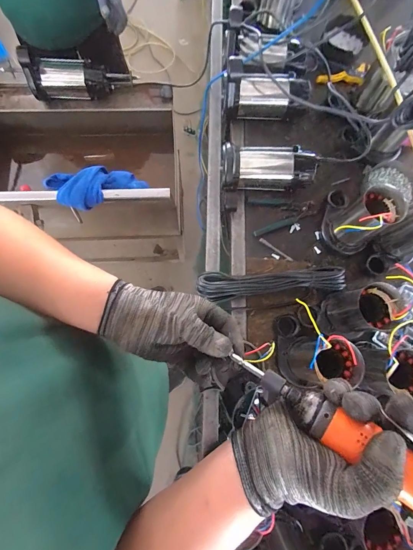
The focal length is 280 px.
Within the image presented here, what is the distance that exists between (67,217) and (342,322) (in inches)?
33.16

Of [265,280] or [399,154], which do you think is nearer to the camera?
[265,280]

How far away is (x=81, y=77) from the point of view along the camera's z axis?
903 mm

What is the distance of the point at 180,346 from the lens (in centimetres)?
33.4

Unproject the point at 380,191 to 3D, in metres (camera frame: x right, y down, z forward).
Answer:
(0.377, -0.181, 0.604)

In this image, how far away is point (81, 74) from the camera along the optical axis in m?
0.898

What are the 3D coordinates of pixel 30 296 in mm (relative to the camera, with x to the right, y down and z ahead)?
(-188, 23, 300)

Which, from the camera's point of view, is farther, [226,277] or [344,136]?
[344,136]

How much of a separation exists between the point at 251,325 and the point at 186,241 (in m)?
1.046

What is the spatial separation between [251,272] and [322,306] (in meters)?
0.192

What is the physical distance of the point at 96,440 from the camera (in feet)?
0.937

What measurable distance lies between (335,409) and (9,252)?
0.355 metres

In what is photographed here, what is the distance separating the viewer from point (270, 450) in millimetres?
245

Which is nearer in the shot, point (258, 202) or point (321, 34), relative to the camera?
point (258, 202)

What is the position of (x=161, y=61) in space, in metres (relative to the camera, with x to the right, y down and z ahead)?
(-0.275, -1.326, 1.743)

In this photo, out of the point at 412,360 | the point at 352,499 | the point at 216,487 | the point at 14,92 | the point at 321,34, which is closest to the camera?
the point at 352,499

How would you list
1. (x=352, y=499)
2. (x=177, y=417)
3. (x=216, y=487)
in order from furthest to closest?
1. (x=177, y=417)
2. (x=216, y=487)
3. (x=352, y=499)

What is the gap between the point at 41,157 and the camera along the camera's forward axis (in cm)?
115.5

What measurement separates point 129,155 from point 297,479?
3.955 ft

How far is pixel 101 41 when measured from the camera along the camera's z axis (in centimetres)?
130.0

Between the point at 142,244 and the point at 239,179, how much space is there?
33.94 inches

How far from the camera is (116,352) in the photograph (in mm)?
352

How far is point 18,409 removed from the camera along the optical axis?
0.742 feet
